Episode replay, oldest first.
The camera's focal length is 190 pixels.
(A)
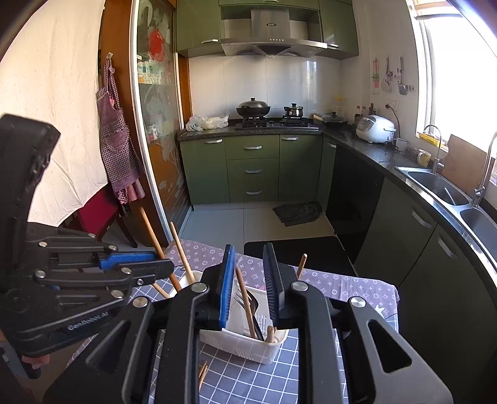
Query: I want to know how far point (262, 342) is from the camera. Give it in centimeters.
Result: 16 cm
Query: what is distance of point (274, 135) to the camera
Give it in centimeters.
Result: 153 cm
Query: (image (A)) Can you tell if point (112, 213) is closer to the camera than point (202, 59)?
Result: yep
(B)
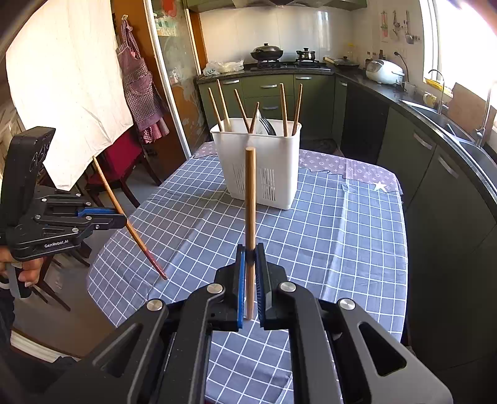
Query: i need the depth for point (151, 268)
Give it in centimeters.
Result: 31 cm
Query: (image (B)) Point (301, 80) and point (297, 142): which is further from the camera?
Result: point (301, 80)
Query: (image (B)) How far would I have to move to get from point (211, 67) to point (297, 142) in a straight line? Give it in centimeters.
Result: 187 cm
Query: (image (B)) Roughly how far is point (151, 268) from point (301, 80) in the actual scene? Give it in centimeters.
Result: 177 cm
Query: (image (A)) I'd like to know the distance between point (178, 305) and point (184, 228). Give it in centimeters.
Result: 176 cm
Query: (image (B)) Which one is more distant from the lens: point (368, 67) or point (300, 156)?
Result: point (368, 67)
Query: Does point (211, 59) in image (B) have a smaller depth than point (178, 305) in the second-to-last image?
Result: nope
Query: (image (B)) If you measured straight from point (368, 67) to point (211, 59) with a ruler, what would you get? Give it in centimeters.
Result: 164 cm
